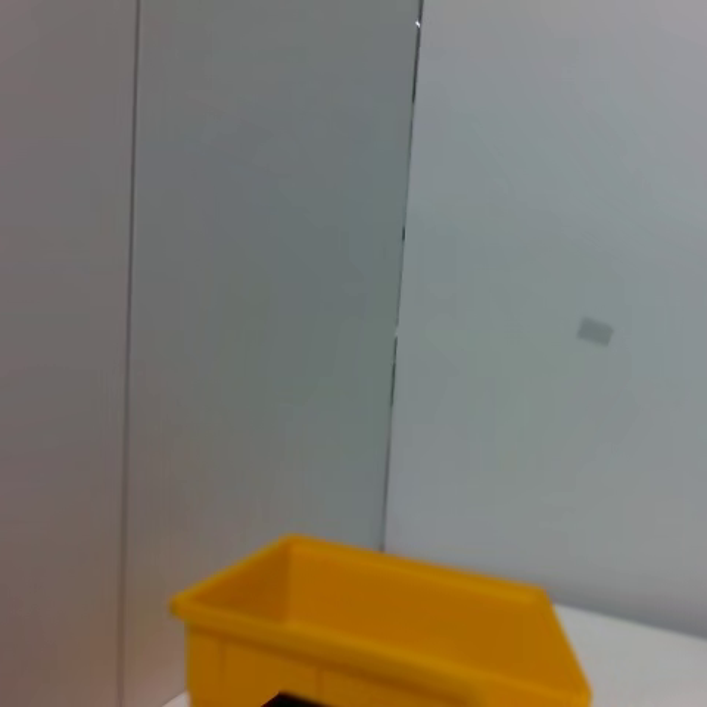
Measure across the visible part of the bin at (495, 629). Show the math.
Physical size ~ 22.4 cm
Opposite edges: (184, 621), (557, 621)
Size in pixels = 557 - 184 = 373 px
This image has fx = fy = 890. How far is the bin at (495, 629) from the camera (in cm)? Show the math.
Depth = focal length * physical size / size in pixels = 890 * 22.4 / 373 = 53.4 cm
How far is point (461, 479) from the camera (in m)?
0.902
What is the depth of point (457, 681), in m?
0.441
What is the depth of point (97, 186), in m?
0.511
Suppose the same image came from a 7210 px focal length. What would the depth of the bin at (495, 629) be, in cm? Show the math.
Depth = focal length * physical size / size in pixels = 7210 * 22.4 / 373 = 433.0 cm
